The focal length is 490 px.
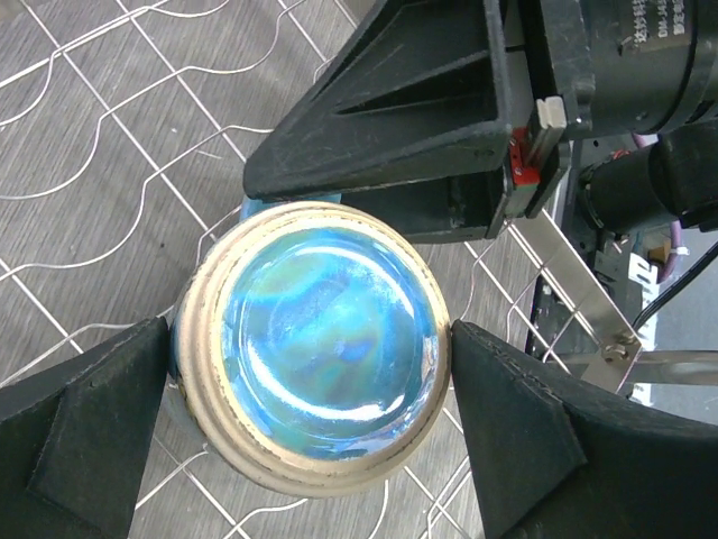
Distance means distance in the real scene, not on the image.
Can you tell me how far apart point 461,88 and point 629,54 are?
0.055m

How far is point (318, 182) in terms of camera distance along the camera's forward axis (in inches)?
5.54

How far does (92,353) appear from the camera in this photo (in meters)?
0.108

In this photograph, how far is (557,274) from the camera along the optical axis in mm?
336

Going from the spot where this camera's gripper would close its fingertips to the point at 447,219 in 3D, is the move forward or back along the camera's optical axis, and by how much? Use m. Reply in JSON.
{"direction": "forward", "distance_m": 0.047}

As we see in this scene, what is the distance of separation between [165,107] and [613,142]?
0.384 m

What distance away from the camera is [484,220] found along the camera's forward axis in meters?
0.196

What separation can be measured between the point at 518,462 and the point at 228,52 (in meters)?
0.306

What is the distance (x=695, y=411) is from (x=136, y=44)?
0.528 m

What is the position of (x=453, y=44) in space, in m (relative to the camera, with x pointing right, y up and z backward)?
(0.027, 0.065, -0.144)

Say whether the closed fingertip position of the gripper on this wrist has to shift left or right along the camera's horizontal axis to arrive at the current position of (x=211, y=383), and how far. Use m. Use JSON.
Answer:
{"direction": "left", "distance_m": 0.020}

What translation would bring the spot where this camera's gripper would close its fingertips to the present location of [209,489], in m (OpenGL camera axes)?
(-0.067, -0.102, -0.111)

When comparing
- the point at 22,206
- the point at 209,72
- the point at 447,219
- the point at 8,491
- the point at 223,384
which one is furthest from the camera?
the point at 209,72

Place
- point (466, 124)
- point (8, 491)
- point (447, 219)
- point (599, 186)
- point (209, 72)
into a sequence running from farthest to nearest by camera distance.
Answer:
point (599, 186)
point (209, 72)
point (447, 219)
point (466, 124)
point (8, 491)

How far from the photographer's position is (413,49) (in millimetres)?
145

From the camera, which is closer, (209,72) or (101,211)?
(101,211)

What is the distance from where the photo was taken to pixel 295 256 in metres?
0.135

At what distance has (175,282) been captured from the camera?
27.2cm

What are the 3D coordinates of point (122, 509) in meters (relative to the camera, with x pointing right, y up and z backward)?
(-0.056, -0.057, -0.108)

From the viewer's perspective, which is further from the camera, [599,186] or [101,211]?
[599,186]

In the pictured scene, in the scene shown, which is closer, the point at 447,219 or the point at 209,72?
the point at 447,219

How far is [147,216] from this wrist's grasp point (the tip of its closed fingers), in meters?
0.170

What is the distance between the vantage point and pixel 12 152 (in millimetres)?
245

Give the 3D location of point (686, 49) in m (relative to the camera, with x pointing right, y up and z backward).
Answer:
(0.095, 0.064, -0.149)

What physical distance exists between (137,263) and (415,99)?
19.4cm

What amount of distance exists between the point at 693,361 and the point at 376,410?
23.5 centimetres

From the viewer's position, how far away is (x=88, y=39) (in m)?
0.274
